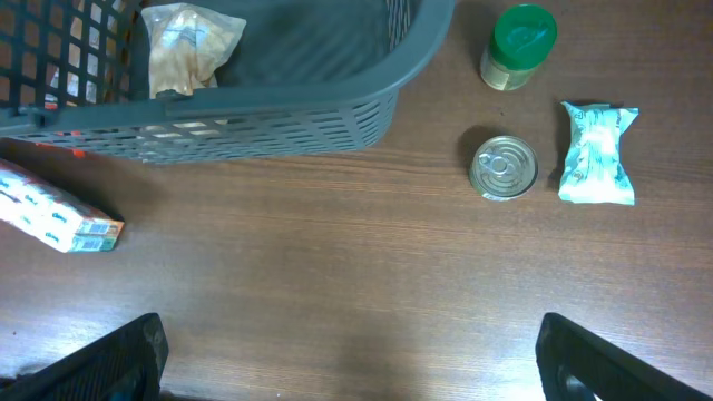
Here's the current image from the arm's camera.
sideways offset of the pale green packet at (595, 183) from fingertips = 27.8 centimetres right
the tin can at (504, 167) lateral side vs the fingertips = right
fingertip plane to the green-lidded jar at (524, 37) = 35.8 centimetres
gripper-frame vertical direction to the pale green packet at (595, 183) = down
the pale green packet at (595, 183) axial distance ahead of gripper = 31.6 centimetres
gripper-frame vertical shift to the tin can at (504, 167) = 7.3 centimetres down
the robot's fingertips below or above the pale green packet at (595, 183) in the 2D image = below
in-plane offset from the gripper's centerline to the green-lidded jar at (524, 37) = 18.4 centimetres right; 7.0 centimetres up
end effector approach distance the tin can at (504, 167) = 33.6 centimetres
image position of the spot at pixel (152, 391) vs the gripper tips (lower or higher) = lower
